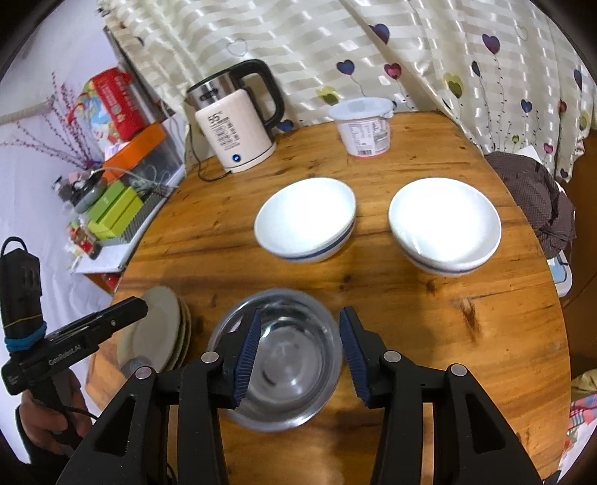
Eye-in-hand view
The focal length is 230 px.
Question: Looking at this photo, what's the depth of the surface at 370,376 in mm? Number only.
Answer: 70

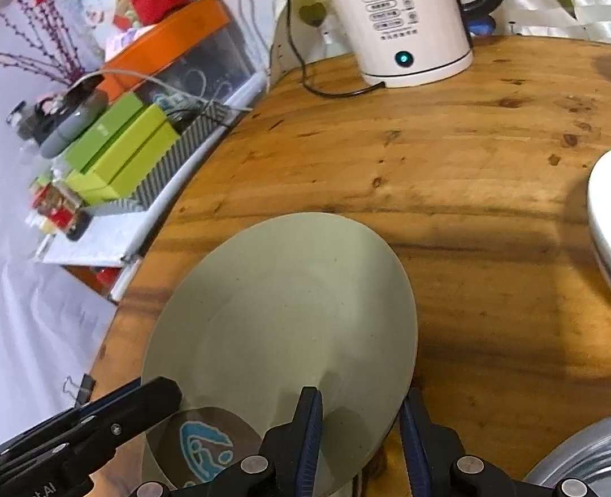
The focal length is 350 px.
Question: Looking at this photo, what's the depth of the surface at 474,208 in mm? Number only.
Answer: 212

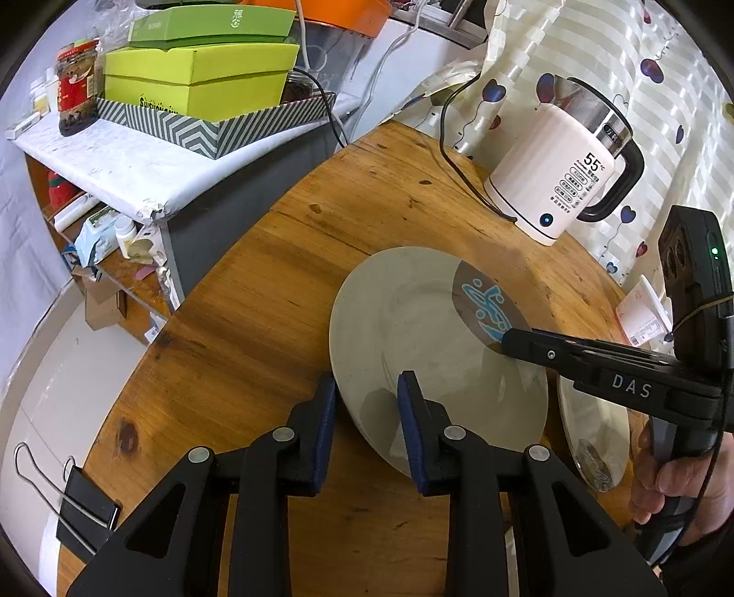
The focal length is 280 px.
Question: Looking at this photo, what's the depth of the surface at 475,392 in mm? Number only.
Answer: 149

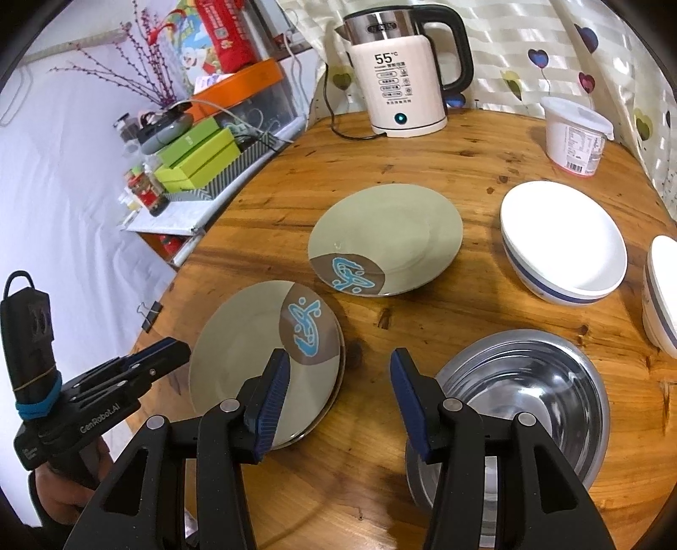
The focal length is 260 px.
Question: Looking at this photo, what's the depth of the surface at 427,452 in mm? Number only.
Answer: 63

